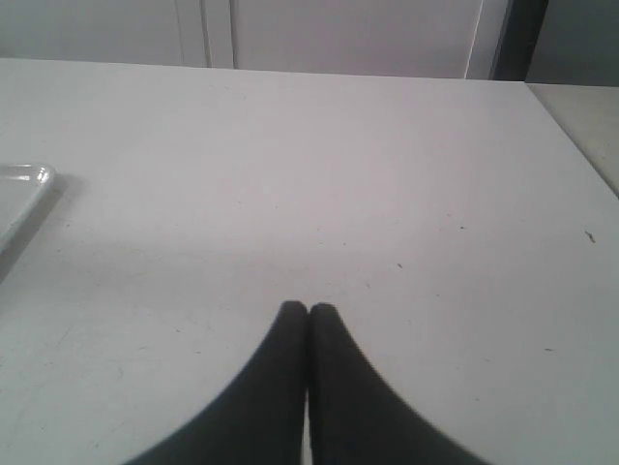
**camera to the surface at <203, 188> distance pls**
0.449 m

**camera to the surface at <436, 142> distance pls**
0.533 m

**camera to the surface at <316, 49> distance pls**
1.013 m

**camera to the surface at <448, 170> distance pls**
0.484 m

**camera to the surface at <248, 158> distance pls**
0.495 m

